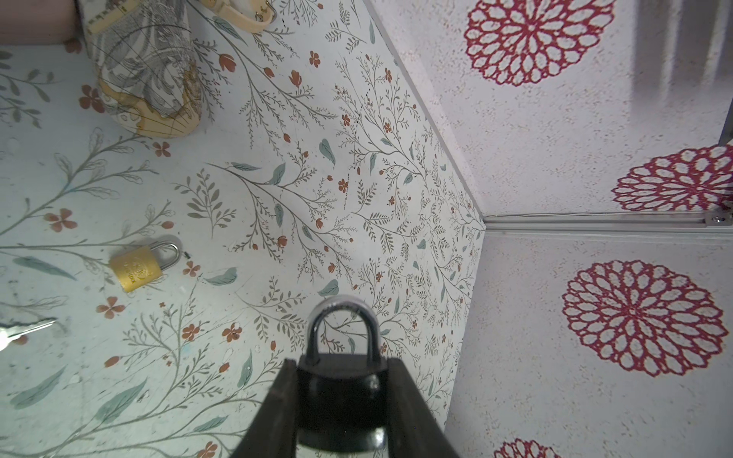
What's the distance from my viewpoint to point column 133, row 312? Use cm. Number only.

19.2

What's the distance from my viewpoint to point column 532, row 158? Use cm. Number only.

53.3

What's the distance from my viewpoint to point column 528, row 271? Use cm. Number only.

64.4

